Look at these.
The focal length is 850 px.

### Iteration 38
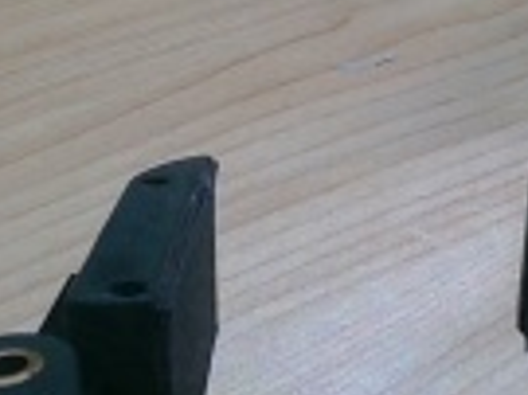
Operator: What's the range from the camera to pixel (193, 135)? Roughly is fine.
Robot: Maybe 8 inches.
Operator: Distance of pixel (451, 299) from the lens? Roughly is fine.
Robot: That's 7 inches.
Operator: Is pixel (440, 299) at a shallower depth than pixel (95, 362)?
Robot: No
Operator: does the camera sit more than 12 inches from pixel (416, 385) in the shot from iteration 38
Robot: No
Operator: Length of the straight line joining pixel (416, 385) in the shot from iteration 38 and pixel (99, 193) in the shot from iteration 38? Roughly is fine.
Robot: It comes to 3 inches.

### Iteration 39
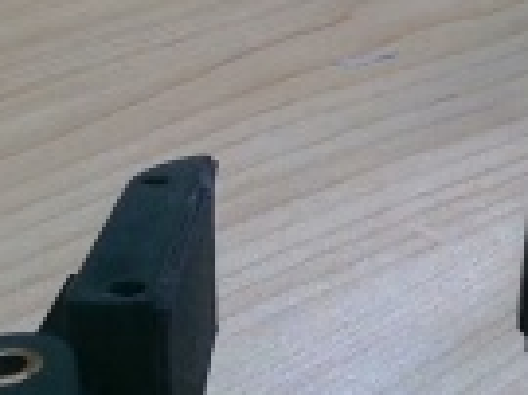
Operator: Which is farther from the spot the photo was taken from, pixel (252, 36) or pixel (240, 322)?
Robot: Pixel (252, 36), it's more distant.
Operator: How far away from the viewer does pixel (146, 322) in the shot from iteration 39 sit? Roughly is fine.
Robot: I'd say 3 inches.

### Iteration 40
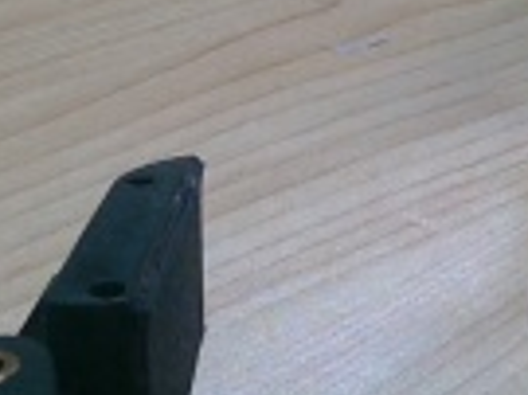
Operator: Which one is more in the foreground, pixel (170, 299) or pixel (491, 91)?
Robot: Pixel (170, 299), I think.
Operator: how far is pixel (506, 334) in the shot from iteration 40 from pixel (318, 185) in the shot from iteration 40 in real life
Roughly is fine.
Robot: Just about 2 inches.
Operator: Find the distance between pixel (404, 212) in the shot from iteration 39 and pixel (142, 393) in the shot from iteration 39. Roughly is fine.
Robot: It comes to 5 inches.
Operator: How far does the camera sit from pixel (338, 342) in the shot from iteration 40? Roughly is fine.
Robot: Depth: 6 inches.
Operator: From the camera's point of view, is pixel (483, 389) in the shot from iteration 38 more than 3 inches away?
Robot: Yes
